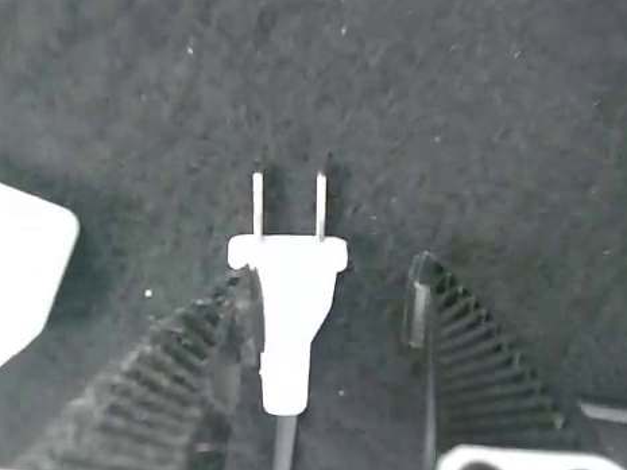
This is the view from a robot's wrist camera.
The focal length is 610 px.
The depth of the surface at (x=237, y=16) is 11.8 centimetres.
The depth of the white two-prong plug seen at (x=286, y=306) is 12.1 centimetres.
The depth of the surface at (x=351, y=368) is 13.9 centimetres.
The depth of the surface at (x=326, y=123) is 12.4 centimetres.
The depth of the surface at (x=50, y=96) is 12.1 centimetres.
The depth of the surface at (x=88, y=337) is 13.5 centimetres.
